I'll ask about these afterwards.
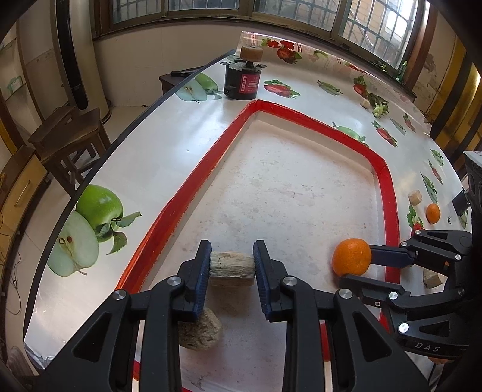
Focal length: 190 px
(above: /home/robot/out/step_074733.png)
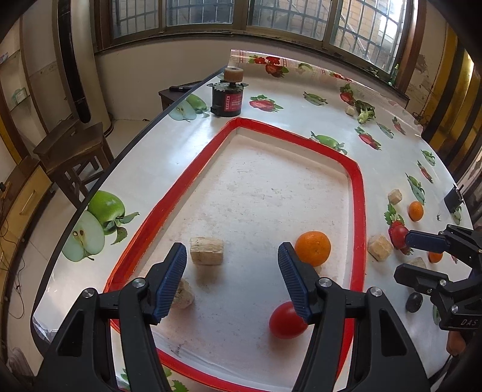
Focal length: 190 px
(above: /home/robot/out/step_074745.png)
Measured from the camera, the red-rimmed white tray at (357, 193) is 209 millimeters away.
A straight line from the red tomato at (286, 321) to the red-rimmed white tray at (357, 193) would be 189 millimeters long.
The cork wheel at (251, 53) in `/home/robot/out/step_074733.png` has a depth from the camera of 213 millimeters.
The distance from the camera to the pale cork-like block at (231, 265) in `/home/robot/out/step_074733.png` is 109 millimeters.
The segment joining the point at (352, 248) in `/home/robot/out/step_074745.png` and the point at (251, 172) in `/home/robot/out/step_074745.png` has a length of 157 millimeters.
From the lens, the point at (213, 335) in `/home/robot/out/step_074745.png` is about 124 millimeters away.
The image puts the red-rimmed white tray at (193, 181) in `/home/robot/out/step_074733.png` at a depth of 142 millimeters.
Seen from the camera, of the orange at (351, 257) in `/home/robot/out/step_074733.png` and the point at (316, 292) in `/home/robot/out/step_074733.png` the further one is the orange at (351, 257) in `/home/robot/out/step_074733.png`.
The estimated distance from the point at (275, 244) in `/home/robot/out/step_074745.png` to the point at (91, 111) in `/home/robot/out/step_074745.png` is 1903 millimeters.
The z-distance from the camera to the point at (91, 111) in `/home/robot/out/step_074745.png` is 1217 millimeters.
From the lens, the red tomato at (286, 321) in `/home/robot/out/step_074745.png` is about 112 millimeters away.
